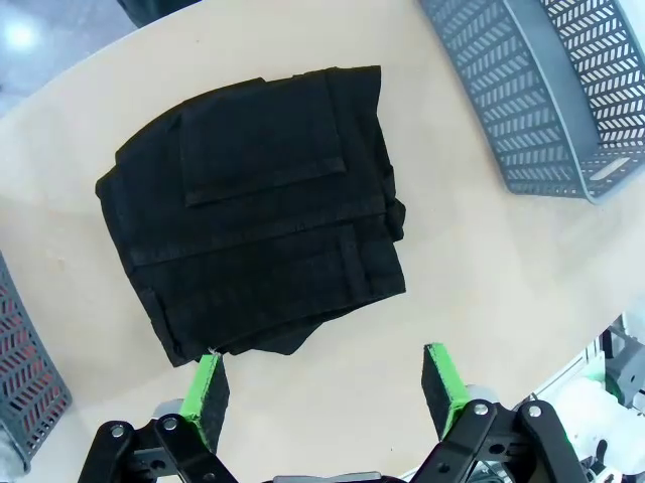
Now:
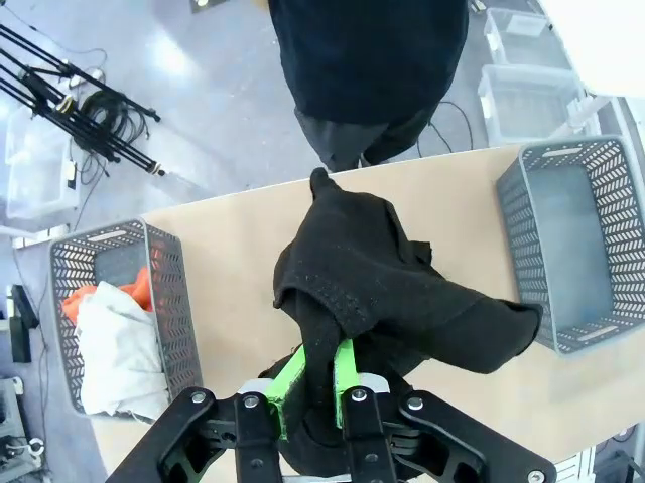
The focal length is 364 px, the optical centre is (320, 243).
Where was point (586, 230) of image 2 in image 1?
[545, 44]
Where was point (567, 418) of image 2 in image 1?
[582, 294]
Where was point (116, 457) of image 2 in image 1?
out of view
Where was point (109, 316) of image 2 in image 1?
out of view
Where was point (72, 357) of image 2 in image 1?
out of view
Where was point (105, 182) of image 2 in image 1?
out of view
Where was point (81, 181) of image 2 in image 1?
out of view
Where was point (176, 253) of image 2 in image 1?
out of view
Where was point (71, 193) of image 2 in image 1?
out of view
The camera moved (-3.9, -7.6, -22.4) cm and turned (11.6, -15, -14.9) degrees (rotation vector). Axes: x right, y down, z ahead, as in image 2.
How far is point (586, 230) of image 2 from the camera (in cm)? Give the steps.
Same point in image 1: (545, 44)
Lens distortion: too large to triangulate
Estimated depth ≈ 52.6 cm
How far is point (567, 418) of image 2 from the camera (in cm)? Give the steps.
Same point in image 1: (582, 294)
Lens distortion: too large to triangulate
Estimated depth ≈ 49.6 cm
